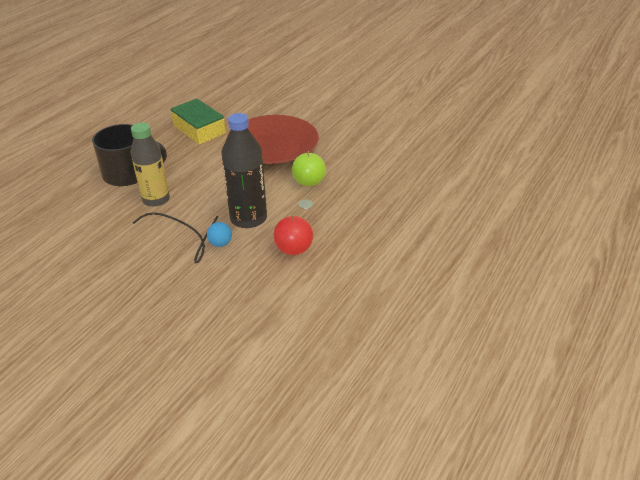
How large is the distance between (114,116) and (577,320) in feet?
3.237

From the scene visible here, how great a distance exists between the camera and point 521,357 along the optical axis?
86.0cm

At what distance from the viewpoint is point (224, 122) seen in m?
1.286

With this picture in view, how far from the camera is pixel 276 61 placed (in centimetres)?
155.2

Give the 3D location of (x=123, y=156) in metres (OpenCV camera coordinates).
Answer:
(-0.343, -0.146, 1.131)

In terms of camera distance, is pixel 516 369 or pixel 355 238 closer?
pixel 516 369

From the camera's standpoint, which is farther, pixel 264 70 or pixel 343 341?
pixel 264 70

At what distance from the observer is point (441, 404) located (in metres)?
0.806

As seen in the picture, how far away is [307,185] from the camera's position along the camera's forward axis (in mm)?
1145

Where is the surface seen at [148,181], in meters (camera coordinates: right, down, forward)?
(-0.288, -0.098, 1.087)

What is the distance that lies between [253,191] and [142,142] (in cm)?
20.0

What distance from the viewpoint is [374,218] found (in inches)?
42.88

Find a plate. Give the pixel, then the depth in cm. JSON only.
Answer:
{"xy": [282, 137], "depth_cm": 128.1}

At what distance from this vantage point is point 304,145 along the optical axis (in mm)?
1249

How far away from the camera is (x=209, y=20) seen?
1.749 m

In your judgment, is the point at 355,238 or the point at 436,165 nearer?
the point at 355,238

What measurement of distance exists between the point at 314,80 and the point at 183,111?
336mm

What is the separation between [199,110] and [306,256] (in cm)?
45.2
